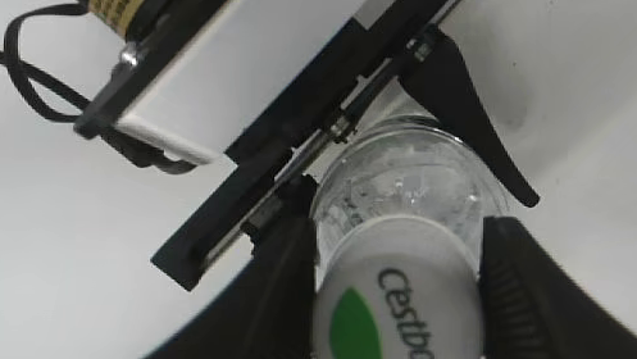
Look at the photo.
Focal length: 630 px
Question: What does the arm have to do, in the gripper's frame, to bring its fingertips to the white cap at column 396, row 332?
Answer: 0.1 centimetres to the left, 0.1 centimetres down and 1.7 centimetres back

